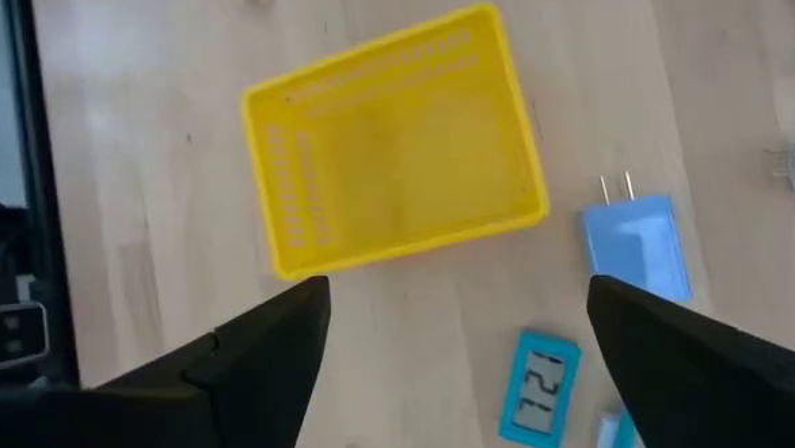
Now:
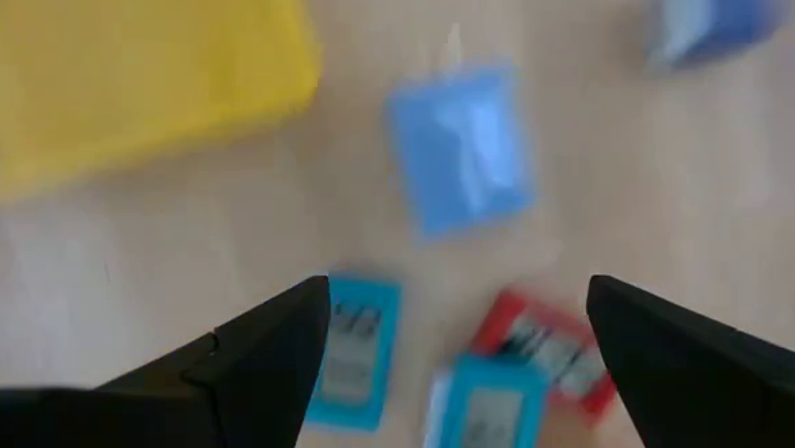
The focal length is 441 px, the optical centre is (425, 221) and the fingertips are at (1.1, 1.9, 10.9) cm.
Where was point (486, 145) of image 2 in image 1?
[657, 249]
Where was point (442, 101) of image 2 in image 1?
[624, 215]
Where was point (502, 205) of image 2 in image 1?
[669, 293]
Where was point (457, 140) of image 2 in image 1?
[635, 243]
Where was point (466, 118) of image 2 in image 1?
[641, 227]
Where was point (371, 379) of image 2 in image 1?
[553, 414]
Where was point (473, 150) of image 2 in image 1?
[647, 251]
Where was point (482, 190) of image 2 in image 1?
[653, 281]
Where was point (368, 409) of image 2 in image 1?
[551, 436]
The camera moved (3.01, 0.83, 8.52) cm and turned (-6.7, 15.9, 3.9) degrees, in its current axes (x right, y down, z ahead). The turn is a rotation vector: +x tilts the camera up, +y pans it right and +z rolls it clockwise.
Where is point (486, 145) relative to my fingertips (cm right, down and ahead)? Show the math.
In image 1: (657, 249)
Lens distortion: small
Without the rotation = (657, 249) rotated by (6.7, -15.9, -3.9) degrees = (517, 186)
Shift in y = 186 - 145 = 41 px
Pixels from centre = 186 - 221 = -35 px
Depth = (focal length * move down - pixels from centre * move ahead) / shift = (441 * 0.83 - (-35) * 8.52) / 41 = (366.03 - (-298.2)) / 41 = 664.23 / 41 = 16.2 cm
Right of the camera = (x - centre x) * depth / focal length = (486 - 425) * 16.2 / 441 = 2.2 cm
Down from the camera = (y - centre y) * depth / focal length = (145 - 221) * 16.2 / 441 = -2.8 cm
From the fingertips = (right, down, depth) - fingertips = (2.2, -2.8, 16.2) - (1.1, 1.9, 10.9) = (1.1, -4.7, 5.3) cm
Between the fingers? no
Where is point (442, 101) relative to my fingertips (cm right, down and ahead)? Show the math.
In image 1: (624, 215)
Lens distortion: small
Without the rotation = (624, 215) rotated by (6.7, -15.9, -3.9) degrees = (489, 157)
Shift in y = 157 - 101 = 56 px
Pixels from centre = 157 - 221 = -64 px
Depth = (focal length * move down - pixels from centre * move ahead) / shift = (441 * 0.83 - (-64) * 8.52) / 56 = (366.03 - (-545.28)) / 56 = 911.31 / 56 = 16.3 cm
Right of the camera = (x - centre x) * depth / focal length = (442 - 425) * 16.3 / 441 = 0.6 cm
Down from the camera = (y - centre y) * depth / focal length = (101 - 221) * 16.3 / 441 = -4.4 cm
From the fingertips = (right, down, depth) - fingertips = (0.6, -4.4, 16.3) - (1.1, 1.9, 10.9) = (-0.5, -6.3, 5.4) cm
Between the fingers? no
